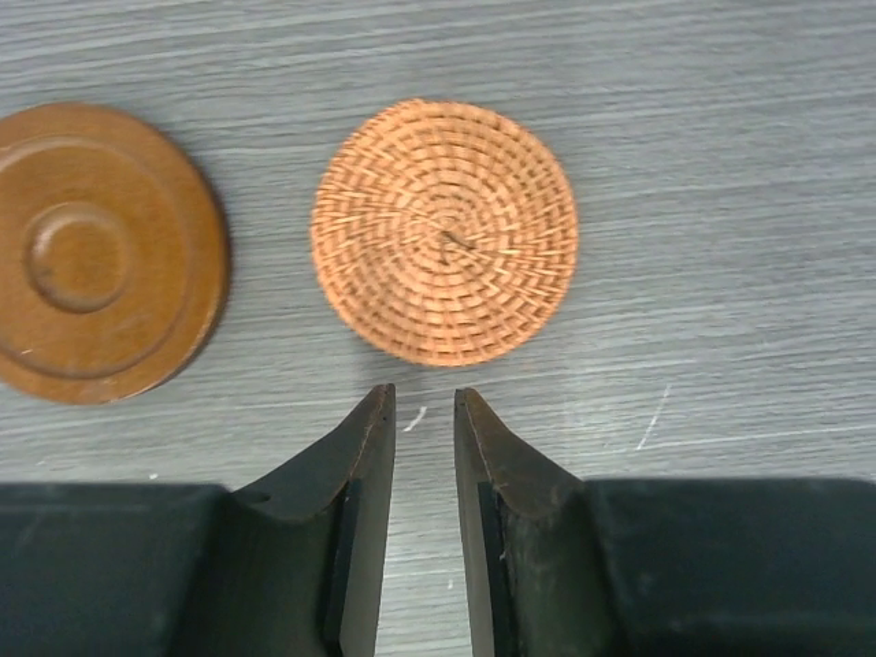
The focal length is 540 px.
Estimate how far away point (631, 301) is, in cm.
20.5
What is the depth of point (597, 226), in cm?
20.2
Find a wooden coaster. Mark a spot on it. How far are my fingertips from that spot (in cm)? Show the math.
Where the fingertips would meet: at (422, 399), depth ≈ 14.9 cm
Wooden coaster: at (114, 240), depth ≈ 19.9 cm
Ahead = object depth − fingertip depth = 19.9 − 14.9 = 5.0 cm
Right of the fingertips ≈ -11.6 cm
Down from the fingertips ≈ -5.3 cm
Total distance = √(ahead² + right² + down²) = √(5.0² + (-11.6)² + (-5.3)²) = 13.7 cm
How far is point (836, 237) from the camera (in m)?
0.202
